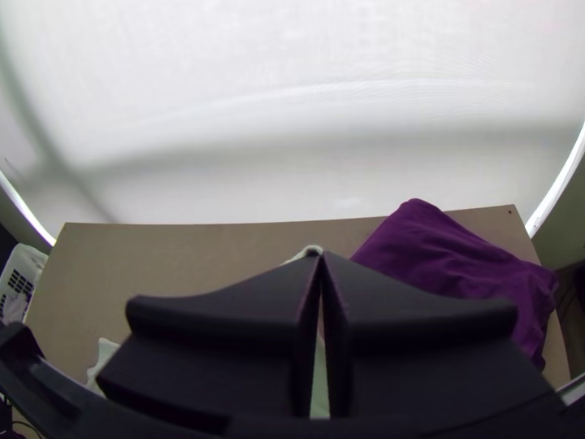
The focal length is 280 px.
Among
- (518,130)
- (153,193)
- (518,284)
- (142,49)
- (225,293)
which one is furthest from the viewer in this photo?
(153,193)

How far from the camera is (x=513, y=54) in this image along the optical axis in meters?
0.29

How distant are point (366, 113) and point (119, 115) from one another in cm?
46.7

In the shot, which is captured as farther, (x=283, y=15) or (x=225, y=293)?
(x=283, y=15)

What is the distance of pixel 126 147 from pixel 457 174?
0.71 metres

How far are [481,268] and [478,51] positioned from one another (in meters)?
0.33

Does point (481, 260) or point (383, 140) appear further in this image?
point (383, 140)

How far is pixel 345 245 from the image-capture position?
474 mm

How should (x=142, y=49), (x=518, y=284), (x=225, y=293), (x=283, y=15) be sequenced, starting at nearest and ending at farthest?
(x=225, y=293)
(x=518, y=284)
(x=283, y=15)
(x=142, y=49)

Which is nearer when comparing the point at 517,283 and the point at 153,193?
the point at 517,283

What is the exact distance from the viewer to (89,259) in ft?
1.86

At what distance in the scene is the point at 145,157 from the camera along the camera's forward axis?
0.52 metres

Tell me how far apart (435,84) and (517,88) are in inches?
6.87

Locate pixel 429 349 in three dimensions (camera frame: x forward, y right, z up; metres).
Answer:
(0.038, 0.021, -0.022)

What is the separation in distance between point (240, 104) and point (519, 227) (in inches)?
21.96

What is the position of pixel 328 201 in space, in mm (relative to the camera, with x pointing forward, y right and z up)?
(591, 77, 39)

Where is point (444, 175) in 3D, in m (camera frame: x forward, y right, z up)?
(0.512, 0.315, 0.086)

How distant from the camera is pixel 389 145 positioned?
468 mm

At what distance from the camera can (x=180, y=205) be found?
0.64 m

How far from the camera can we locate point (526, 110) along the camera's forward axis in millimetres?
363

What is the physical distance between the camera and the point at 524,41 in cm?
26.1

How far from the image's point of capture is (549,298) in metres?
0.24

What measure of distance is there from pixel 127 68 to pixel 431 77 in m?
0.51
